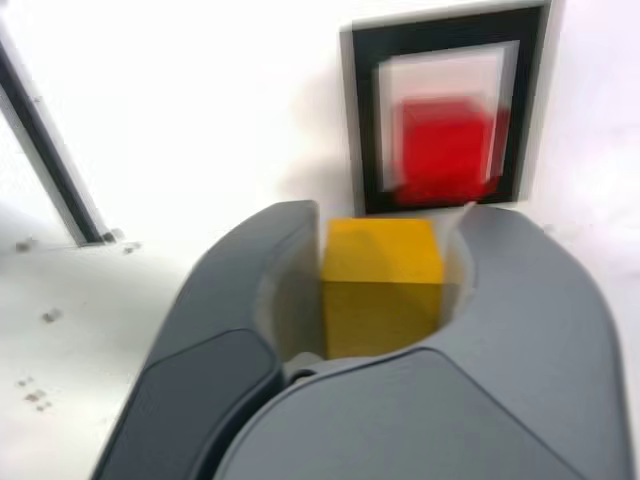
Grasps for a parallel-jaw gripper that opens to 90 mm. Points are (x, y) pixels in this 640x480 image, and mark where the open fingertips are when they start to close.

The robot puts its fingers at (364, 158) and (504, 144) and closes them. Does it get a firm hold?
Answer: Yes

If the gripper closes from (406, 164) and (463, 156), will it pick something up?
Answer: No

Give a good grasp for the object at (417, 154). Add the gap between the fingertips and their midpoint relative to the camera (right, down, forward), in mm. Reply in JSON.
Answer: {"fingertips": [[382, 181], [503, 106]], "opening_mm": 71, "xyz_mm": [65, -50, 206]}

